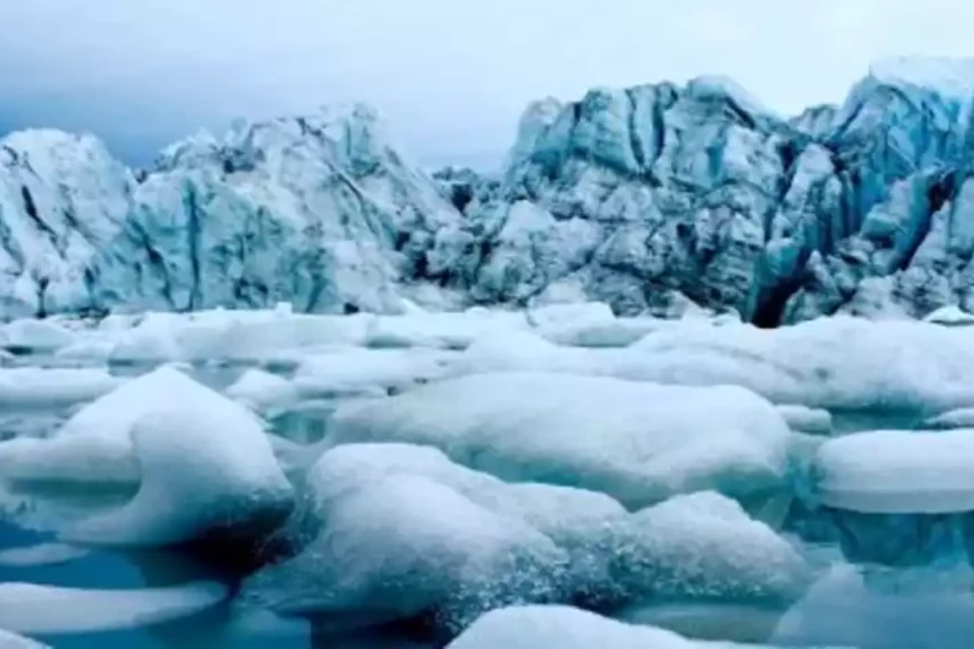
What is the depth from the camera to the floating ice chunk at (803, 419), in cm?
751.6
